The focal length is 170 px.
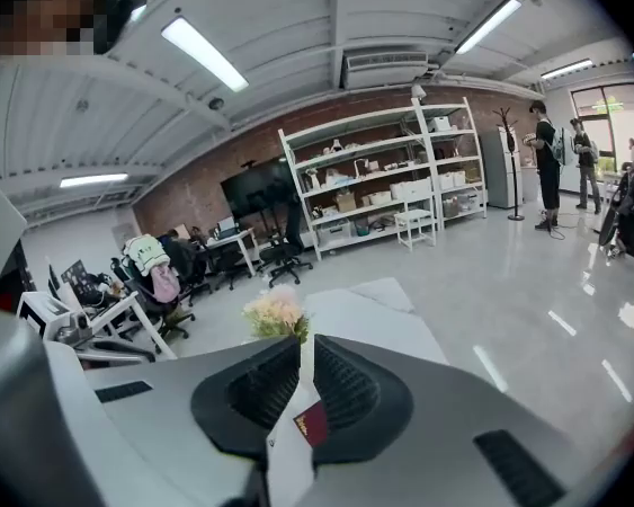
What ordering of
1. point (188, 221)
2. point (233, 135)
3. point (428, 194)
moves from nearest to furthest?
point (428, 194)
point (233, 135)
point (188, 221)

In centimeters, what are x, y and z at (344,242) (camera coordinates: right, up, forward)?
(41.2, 16.1, 256.5)

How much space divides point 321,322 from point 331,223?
2.092 m

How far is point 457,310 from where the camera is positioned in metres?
1.106

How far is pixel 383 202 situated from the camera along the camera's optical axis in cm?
239.2

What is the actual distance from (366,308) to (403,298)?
18.5 cm

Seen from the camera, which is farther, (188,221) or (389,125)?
(188,221)

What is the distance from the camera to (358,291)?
92.1cm

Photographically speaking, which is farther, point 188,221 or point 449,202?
point 188,221

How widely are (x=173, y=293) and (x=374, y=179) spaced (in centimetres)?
327.6

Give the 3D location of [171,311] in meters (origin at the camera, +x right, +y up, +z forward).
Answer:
(-1.714, -0.701, 1.558)

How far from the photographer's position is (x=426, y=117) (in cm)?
229.6

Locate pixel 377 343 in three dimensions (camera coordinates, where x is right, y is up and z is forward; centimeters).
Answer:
(23.2, -33.6, 58.5)

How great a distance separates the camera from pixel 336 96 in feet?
7.656

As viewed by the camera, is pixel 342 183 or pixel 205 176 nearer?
pixel 342 183

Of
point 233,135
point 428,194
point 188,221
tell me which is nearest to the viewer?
point 428,194

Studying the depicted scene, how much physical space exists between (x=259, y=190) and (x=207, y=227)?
5.465 ft

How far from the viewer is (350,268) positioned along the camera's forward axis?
2.198 metres

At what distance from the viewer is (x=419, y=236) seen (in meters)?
2.359

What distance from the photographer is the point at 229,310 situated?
203.2 cm

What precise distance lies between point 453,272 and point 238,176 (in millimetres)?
3323

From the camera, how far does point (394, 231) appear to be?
8.311 ft

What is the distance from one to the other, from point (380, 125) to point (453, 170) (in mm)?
1594
